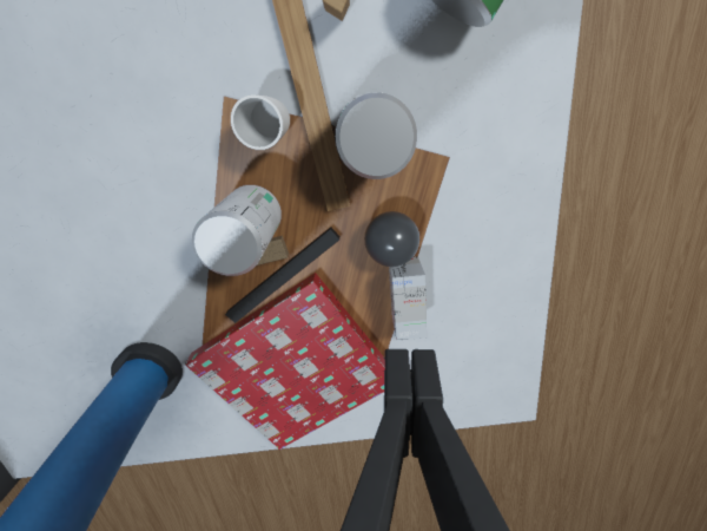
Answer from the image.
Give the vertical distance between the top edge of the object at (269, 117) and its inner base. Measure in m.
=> 0.07 metres.
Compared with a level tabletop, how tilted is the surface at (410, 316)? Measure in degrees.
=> 0°.
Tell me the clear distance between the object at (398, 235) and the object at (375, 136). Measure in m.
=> 0.05 metres.
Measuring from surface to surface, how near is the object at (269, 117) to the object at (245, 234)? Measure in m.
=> 0.05 metres.
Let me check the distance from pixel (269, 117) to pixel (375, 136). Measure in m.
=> 0.15 metres.
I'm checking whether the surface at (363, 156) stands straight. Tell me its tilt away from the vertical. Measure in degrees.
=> 90°.
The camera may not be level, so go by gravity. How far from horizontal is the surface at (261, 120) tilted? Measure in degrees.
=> 1°.
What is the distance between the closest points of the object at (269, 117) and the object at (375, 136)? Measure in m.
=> 0.05 metres.
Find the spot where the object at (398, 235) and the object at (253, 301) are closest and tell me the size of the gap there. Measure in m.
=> 0.03 metres.
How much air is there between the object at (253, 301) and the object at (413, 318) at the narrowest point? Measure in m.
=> 0.07 metres.
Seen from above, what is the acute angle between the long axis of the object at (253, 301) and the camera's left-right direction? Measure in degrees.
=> 40°.
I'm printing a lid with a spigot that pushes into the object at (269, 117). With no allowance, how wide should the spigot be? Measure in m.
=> 0.04 metres.
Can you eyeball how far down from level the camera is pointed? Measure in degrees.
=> 67°.
